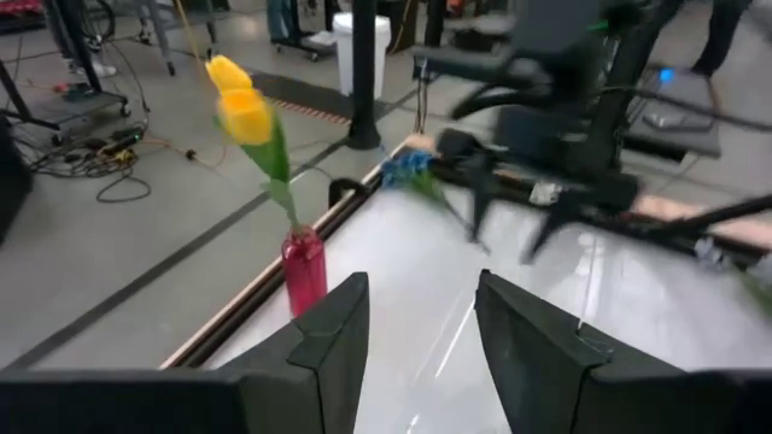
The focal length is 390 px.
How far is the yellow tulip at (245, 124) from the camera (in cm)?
28.4
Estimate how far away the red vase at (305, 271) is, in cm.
49.0
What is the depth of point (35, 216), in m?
2.001
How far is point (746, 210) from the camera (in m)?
0.600
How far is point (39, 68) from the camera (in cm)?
329.7
